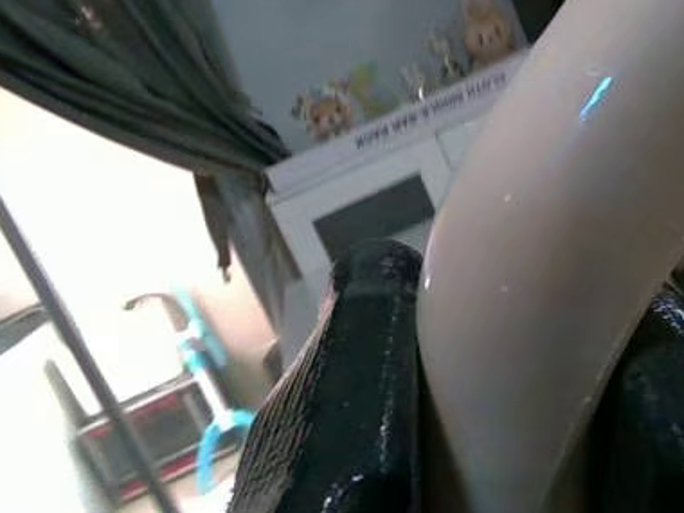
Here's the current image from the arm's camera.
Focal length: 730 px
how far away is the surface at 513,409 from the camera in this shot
2.5 inches.
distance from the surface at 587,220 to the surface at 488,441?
0.9 inches.
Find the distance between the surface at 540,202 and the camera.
2.3 inches.
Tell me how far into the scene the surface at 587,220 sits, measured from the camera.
2.3 inches.
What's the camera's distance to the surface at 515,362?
2.5 inches.
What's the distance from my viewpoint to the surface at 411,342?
2.6 inches.
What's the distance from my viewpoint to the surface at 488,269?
2.4 inches.
